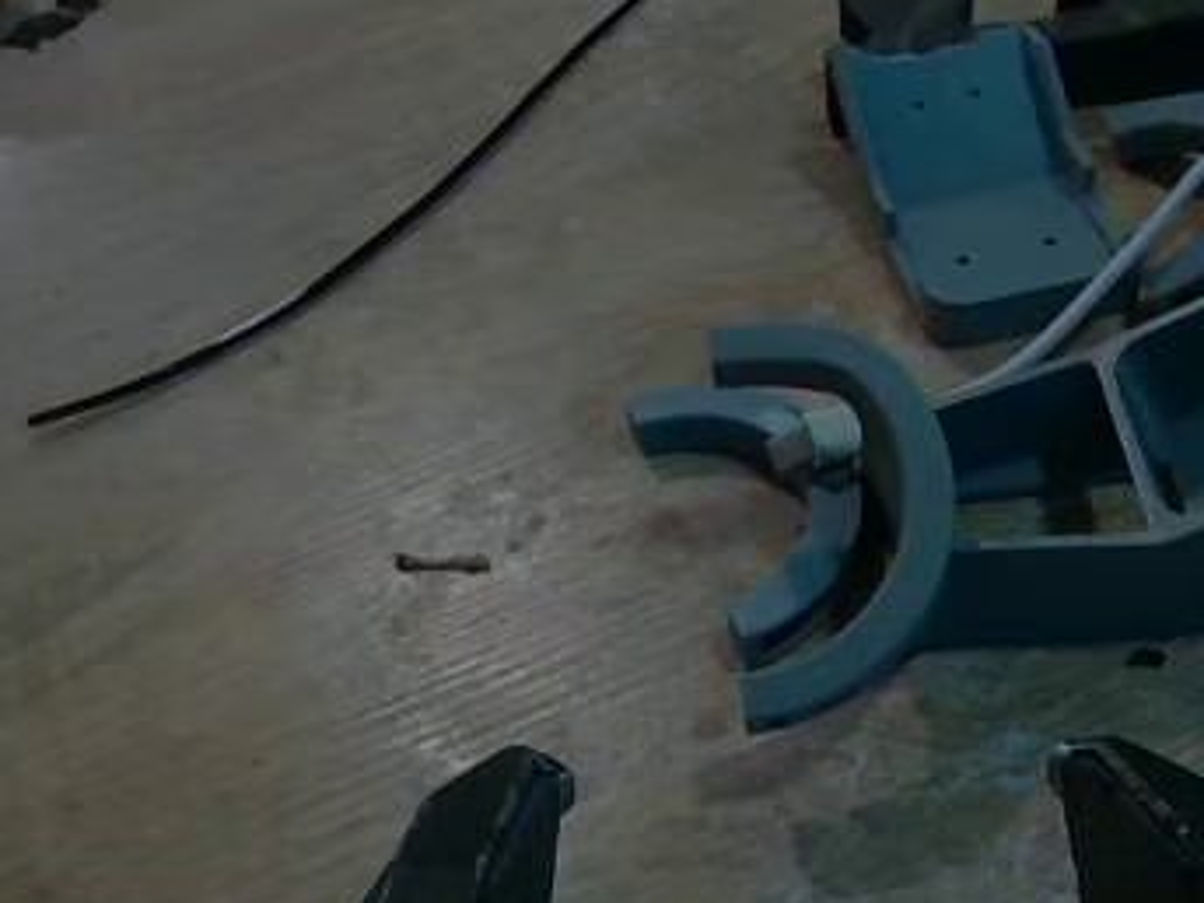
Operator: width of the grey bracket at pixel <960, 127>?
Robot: Maybe 4.0 cm.
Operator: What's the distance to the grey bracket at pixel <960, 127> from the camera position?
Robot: The grey bracket at pixel <960, 127> sits about 28.7 cm away.
